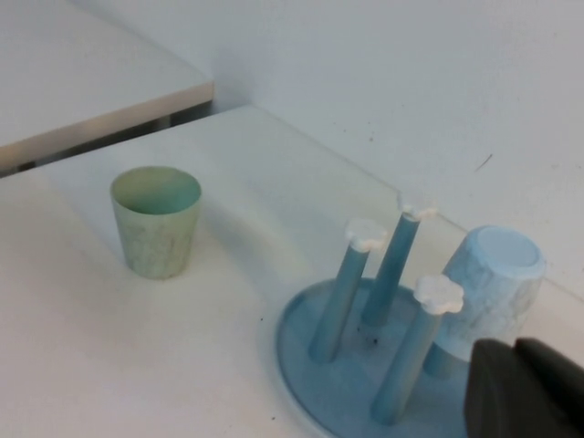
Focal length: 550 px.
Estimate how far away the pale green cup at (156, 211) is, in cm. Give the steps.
Real size ≈ 10.4 cm
Edges: (156, 166), (156, 278)
Apparent size = 278 - 166 = 112 px
Distance = focal length * real size / apparent size = 550 * 10.4 / 112 = 51.1 cm
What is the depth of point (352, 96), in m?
0.71
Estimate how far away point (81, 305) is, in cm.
47.4
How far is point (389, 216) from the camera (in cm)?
66.2
